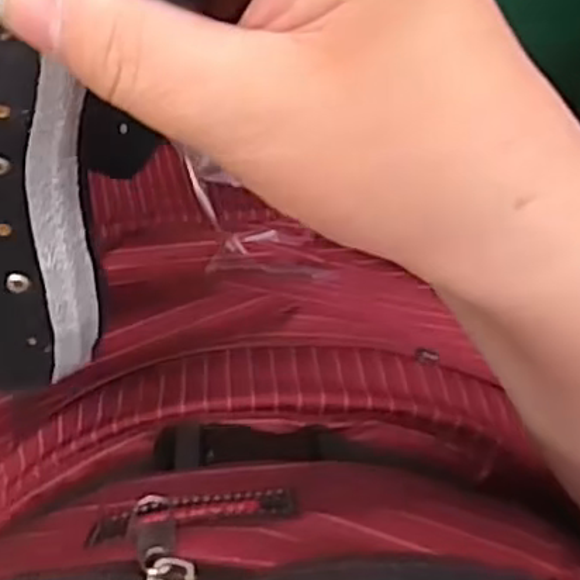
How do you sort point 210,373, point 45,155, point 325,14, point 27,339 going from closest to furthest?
point 325,14, point 45,155, point 27,339, point 210,373

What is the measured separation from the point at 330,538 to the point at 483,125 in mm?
114

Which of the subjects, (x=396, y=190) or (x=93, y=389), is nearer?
(x=396, y=190)

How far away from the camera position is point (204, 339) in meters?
0.330

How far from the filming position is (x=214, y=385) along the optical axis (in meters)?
0.305

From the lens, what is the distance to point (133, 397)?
30.9 cm

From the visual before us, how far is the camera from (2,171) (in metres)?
0.204

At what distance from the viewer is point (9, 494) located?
303 mm

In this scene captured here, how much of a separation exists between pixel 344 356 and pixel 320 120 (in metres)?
0.179

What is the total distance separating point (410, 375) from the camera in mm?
321

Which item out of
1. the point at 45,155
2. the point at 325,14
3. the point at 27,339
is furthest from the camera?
the point at 27,339

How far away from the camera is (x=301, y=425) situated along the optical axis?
30.1cm

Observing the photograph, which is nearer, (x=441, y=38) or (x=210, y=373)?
(x=441, y=38)

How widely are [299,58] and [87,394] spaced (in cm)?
20.1

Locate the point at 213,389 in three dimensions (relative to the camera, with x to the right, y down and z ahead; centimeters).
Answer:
(-2.7, 3.3, 30.3)

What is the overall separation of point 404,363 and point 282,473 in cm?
9.1

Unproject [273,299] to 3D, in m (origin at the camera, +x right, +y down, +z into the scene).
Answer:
(-0.007, 0.003, 0.348)

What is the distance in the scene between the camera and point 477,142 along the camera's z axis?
0.156m

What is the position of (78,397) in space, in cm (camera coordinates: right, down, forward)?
(-7.8, 3.8, 31.9)

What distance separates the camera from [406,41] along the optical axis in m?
0.148

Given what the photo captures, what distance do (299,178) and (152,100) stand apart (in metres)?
0.031
